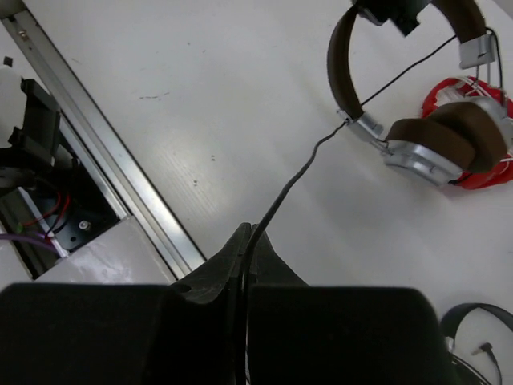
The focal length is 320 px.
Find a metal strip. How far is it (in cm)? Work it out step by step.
Position in the image: (177, 249)
Opposite edges: (89, 151), (115, 133)
Apparent span = √((115 − 89)² + (151 − 133)²) = 32 px
True span ≈ 4.0 cm
Distance = focal length × true span / apparent span = 320 × 4.0 / 32 = 40.0 cm
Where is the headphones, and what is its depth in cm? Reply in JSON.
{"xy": [467, 135], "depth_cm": 28.4}
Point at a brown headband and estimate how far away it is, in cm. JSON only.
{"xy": [463, 15], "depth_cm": 28.1}
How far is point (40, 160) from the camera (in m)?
0.281
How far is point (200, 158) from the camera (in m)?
0.424
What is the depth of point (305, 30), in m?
0.508
